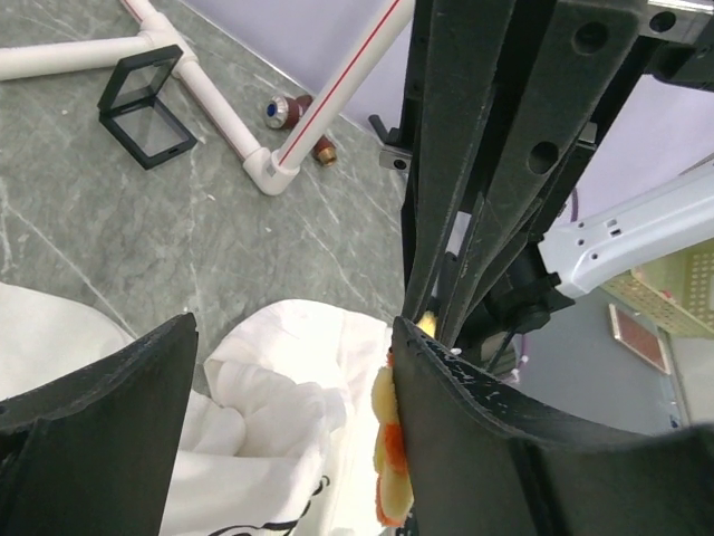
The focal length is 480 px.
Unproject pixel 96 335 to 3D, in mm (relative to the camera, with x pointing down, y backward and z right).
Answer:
(51, -344, -196)

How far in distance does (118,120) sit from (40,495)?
47.0cm

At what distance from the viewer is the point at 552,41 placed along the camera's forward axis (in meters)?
0.13

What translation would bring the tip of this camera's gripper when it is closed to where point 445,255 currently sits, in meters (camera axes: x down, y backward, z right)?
(-0.023, -0.015, 0.049)

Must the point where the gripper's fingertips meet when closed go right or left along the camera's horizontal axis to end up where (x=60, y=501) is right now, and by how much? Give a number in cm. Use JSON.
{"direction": "left", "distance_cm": 2.3}

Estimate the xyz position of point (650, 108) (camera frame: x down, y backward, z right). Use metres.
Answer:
(-0.211, -0.674, 0.389)

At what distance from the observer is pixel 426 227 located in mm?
160

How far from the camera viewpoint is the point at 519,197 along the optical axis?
15.1cm

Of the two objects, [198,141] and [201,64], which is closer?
[198,141]

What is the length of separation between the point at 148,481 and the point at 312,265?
0.42 meters

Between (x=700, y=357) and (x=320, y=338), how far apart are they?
904mm

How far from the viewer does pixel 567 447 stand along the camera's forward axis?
0.05 metres

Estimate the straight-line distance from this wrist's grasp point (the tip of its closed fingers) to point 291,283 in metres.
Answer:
0.34

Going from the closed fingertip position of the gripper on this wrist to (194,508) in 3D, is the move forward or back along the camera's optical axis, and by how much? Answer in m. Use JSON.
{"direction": "forward", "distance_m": 0.125}

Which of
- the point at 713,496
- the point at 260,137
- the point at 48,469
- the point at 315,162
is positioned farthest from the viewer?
the point at 315,162

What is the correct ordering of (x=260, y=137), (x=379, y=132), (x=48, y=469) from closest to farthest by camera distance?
(x=48, y=469)
(x=260, y=137)
(x=379, y=132)

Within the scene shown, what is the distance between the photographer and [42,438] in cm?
6.0

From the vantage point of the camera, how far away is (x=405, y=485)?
0.440ft

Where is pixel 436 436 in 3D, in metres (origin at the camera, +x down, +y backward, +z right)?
(0.032, -0.094, 0.015)

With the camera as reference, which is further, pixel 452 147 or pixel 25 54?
pixel 25 54

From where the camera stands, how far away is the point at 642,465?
0.140 ft

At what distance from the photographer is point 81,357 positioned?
334 millimetres

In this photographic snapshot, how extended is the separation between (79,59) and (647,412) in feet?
2.96

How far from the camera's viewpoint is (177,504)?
27.6cm

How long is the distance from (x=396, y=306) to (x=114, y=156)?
0.34 metres

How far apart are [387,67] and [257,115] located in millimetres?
216
